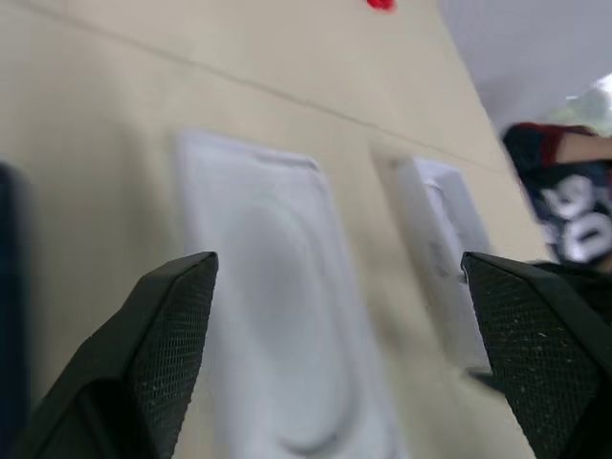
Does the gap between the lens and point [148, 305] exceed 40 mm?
Yes.

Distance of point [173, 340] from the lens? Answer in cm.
7.1 cm.

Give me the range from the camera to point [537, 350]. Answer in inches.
2.8 in.

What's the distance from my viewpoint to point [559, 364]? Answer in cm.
6.4 cm.

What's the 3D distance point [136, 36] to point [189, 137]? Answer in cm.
7.0 cm.

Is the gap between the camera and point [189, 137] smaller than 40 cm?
Yes.

